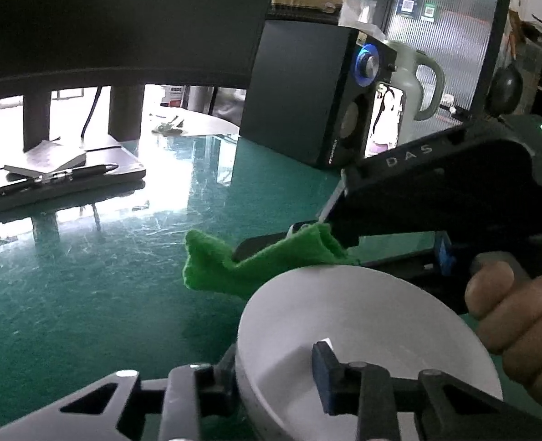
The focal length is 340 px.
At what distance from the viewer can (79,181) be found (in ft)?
0.991

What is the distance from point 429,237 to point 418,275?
23.1cm

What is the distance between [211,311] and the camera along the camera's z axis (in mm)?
195

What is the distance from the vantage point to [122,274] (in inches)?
8.21

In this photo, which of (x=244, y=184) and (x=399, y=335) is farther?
(x=244, y=184)

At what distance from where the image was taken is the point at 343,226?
0.151 m

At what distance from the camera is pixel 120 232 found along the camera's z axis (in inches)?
9.96

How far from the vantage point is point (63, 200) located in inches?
11.25

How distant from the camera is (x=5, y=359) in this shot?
0.124 metres

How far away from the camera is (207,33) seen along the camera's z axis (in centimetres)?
36.0

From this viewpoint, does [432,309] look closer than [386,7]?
Yes

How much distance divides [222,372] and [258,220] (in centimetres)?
22.7

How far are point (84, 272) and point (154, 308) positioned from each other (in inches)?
2.42

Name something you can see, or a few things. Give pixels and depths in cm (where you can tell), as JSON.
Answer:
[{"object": "green table", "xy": [71, 296], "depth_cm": 17.8}, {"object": "black speaker", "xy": [312, 91], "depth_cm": 49.5}, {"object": "white bowl", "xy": [367, 342]}, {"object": "cloth", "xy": [239, 264]}]

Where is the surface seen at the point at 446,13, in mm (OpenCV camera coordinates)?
(896, -1137, 1373)

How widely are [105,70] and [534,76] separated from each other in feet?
6.839

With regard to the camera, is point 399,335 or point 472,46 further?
point 472,46

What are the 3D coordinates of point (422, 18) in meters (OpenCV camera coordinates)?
(0.797, -1.139, 1.480)
